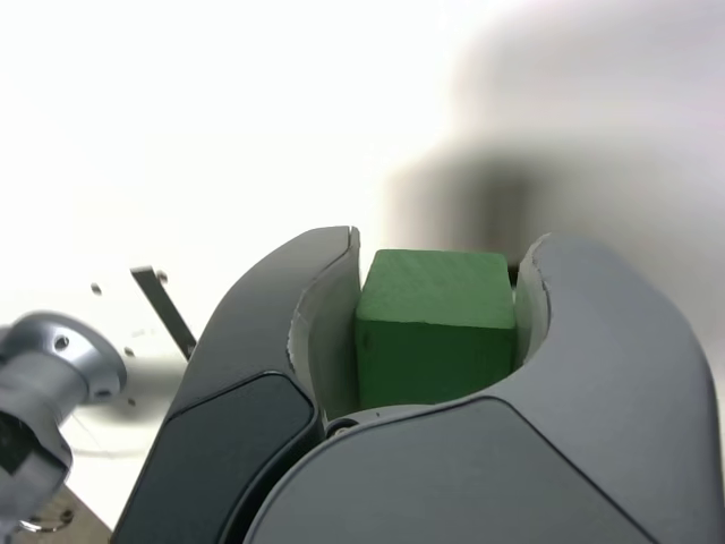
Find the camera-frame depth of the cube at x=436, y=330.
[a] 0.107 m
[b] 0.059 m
a
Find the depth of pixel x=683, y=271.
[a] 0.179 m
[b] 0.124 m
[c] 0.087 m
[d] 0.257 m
d
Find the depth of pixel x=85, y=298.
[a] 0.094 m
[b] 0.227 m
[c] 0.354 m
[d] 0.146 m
c
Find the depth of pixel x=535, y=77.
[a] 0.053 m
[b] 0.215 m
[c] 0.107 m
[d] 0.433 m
b
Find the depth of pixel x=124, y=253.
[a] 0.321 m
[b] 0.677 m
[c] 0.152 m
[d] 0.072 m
a
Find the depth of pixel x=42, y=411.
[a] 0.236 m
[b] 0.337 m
b
